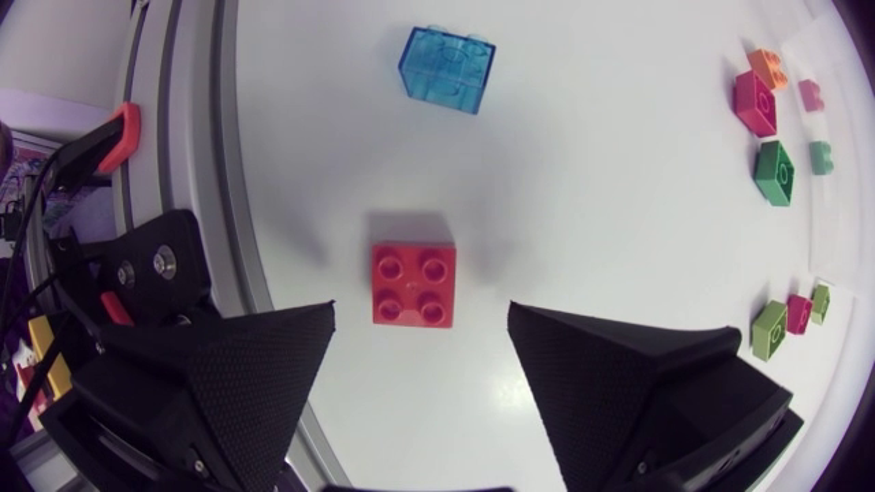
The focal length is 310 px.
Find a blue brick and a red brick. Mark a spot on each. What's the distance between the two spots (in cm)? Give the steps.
Blue brick: at (447, 69), depth ≈ 9.8 cm
Red brick: at (414, 279), depth ≈ 11.5 cm
Offset in the image plane ≈ 7.6 cm
Depth offset = 11.5 - 9.8 = 1.7 cm
Straight-line distance = sqrt(offset in the image plane^2 + depth offset^2) = sqrt(7.6^2 + 1.7^2) = 7.8 cm
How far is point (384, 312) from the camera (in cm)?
11.6
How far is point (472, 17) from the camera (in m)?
0.123
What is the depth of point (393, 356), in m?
0.138
